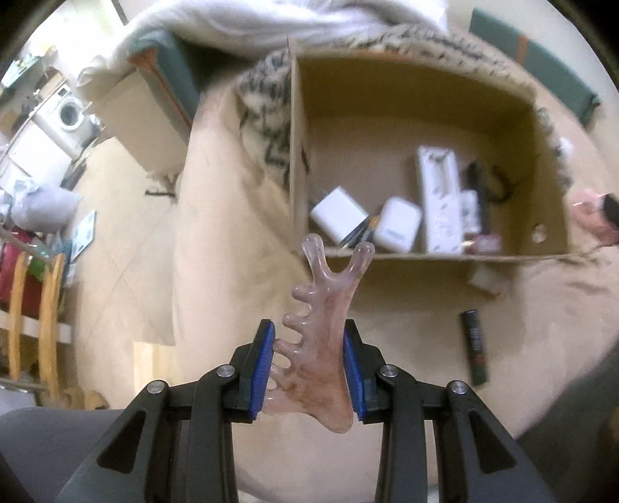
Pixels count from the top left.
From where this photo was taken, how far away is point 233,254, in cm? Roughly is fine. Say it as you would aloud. twenty-five centimetres
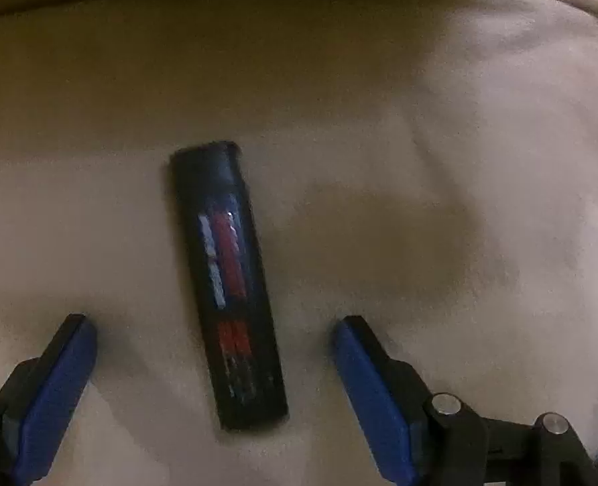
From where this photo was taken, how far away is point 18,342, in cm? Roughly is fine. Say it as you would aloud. ten centimetres
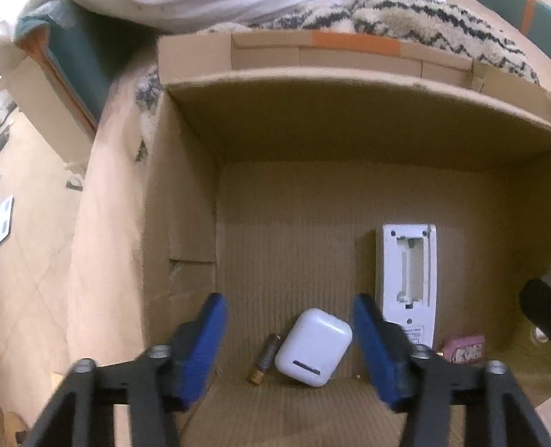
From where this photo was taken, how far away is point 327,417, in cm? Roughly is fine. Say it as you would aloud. thirteen centimetres
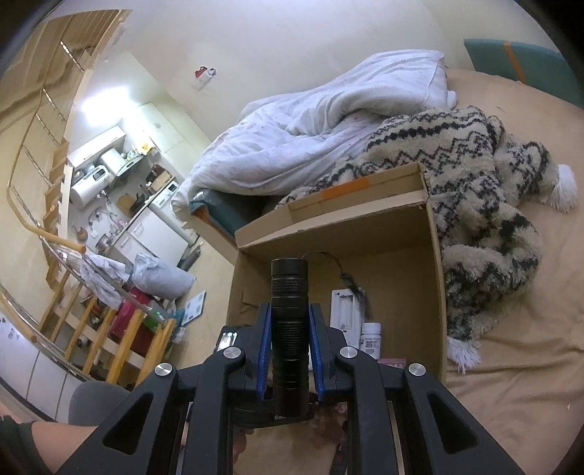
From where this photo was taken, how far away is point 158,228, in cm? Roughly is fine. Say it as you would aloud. two hundred forty-four centimetres
